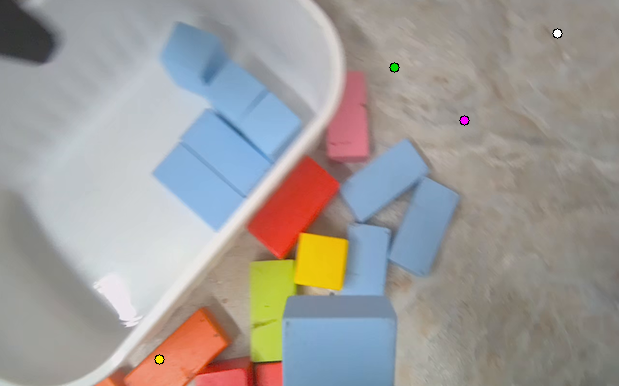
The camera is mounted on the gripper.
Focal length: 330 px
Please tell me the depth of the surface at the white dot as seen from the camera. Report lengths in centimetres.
around 26.8 centimetres
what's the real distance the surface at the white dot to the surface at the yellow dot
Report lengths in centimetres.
around 38.2 centimetres
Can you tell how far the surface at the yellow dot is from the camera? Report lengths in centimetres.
around 20.7 centimetres
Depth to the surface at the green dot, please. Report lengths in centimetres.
around 26.6 centimetres
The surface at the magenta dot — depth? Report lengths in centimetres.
around 25.4 centimetres
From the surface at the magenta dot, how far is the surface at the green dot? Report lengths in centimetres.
around 6.8 centimetres
